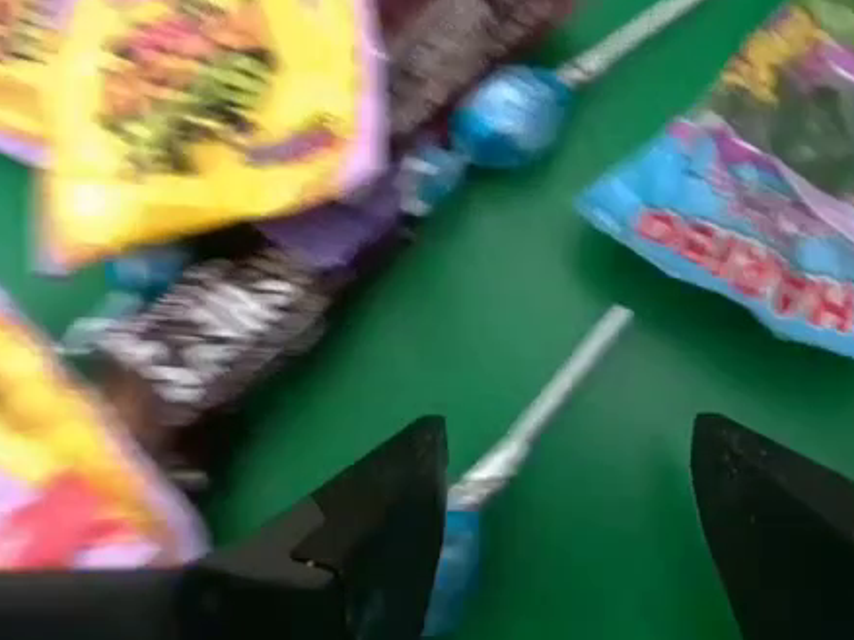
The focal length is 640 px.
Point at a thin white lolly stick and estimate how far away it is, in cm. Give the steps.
Pixel: (495, 471)
Opposite edges: (460, 506), (632, 312)
Span in pixels = √((632 - 460)² + (506 - 312)²) = 259 px
Actual span ≈ 5.4 cm
Distance from the camera = focal length × actual span / span in pixels = 640 × 5.4 / 259 = 13.3 cm
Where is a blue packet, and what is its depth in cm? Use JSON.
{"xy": [796, 195], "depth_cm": 12.8}
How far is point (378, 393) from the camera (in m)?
0.136
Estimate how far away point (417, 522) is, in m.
0.081
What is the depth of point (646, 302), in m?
0.137
